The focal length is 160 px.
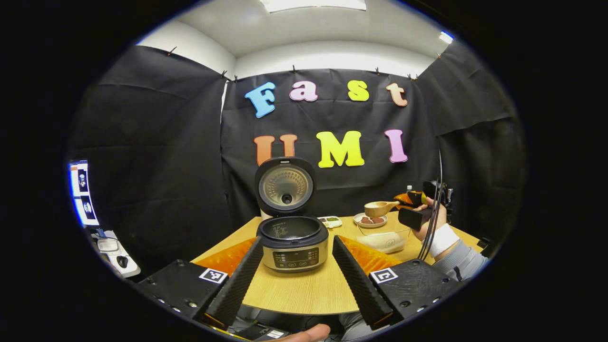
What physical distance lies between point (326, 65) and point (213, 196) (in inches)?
64.23

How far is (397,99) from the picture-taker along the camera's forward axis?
1.065 meters

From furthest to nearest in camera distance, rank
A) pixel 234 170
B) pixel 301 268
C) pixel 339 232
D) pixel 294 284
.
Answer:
pixel 234 170 > pixel 339 232 > pixel 301 268 > pixel 294 284

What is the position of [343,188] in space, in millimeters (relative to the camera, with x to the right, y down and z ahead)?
(287, 146, 1078)

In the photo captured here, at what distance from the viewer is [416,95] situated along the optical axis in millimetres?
1010

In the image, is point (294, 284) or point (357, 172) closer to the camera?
point (294, 284)

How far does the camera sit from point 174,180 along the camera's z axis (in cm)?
68.1

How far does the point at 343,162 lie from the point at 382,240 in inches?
28.65

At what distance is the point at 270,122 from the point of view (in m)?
1.122

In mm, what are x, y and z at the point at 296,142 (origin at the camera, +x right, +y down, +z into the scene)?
(-55, -238, 1117)

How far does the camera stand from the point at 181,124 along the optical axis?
71.4cm

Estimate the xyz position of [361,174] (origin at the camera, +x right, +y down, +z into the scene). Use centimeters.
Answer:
(43.3, 3.2, 107.9)

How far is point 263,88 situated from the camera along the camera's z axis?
1112mm

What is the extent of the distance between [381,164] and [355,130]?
368 mm

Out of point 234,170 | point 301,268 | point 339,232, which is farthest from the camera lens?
point 234,170

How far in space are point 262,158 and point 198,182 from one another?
512mm

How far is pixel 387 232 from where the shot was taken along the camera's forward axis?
1.987ft

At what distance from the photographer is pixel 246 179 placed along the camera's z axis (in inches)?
41.40

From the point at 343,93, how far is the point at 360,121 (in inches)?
12.39

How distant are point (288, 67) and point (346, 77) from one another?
1.846 ft

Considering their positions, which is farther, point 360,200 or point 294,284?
point 360,200

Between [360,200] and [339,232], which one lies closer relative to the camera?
[339,232]

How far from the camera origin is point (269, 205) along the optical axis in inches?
20.52
